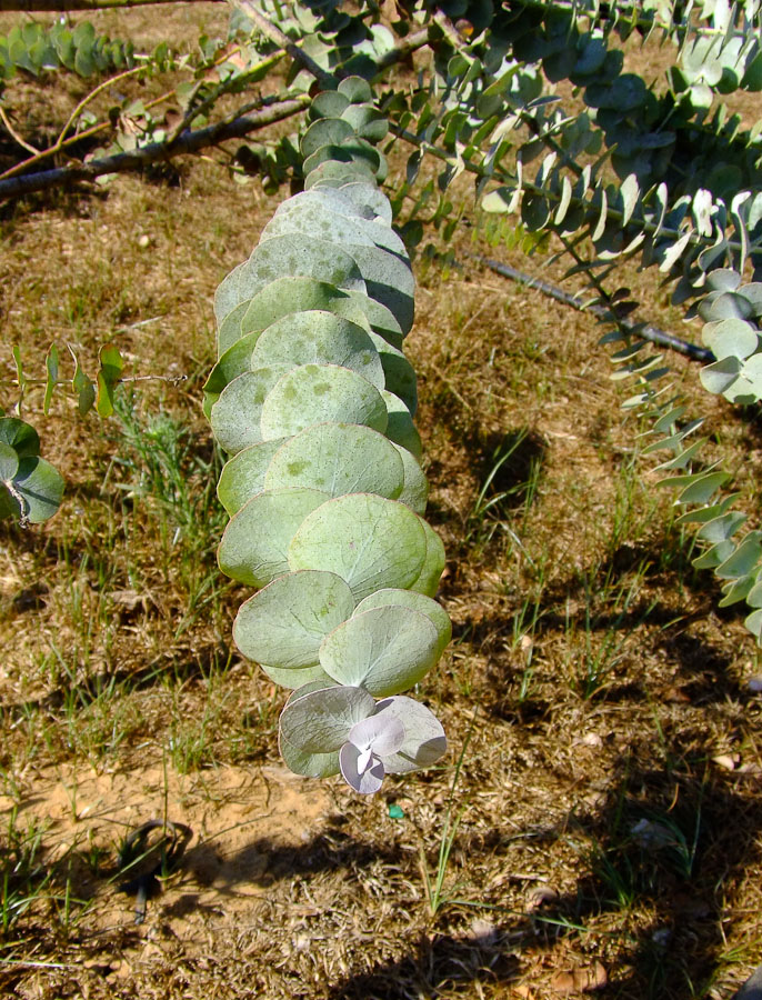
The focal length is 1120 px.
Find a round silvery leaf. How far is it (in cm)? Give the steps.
Position in the image: (282, 267)
Edge pixels: (218, 293), (347, 253)
Size in pixels = √((347 - 218)² + (293 - 253)²) = 135 px
Real size ≈ 6.8 cm
Distance from the camera = focal length · real size / size in pixels = 1120 · 6.8 / 135 = 56.4 cm
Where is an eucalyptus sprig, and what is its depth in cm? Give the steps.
Position in the image: (332, 460)
Edge pixels: (316, 99), (354, 788)
Size in pixels = √((354 - 316)² + (788 - 99)²) = 690 px
Real size ≈ 29.6 cm
Distance from the camera = focal length · real size / size in pixels = 1120 · 29.6 / 690 = 48.0 cm
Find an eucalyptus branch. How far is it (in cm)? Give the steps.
Position in the image: (555, 195)
Edge pixels: (389, 128), (739, 251)
Size in pixels = √((739 - 389)² + (251 - 128)²) = 371 px
Real size ≈ 25.6 cm
Distance from the camera = focal length · real size / size in pixels = 1120 · 25.6 / 371 = 77.3 cm
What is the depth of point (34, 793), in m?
1.013
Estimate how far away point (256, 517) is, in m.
0.468
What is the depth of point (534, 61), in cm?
83.0
